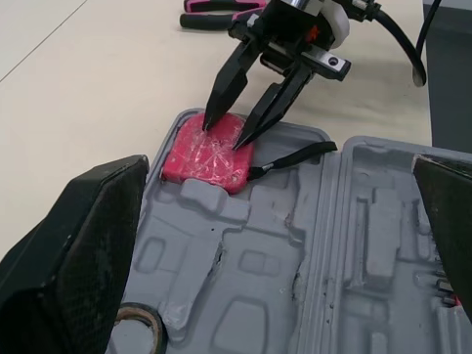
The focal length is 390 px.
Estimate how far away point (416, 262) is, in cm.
23.3
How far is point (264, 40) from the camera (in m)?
0.269
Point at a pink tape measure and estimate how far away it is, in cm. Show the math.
Position in the image: (193, 161)
Edges: (174, 141), (251, 157)
Size in the image = √((251 − 174)² + (157 − 141)²) = 79 px
Actual size ≈ 5.7 cm
Depth = focal length × actual size ÷ size in the image = 390 × 5.7 ÷ 79 = 28.1 cm
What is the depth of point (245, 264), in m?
0.233
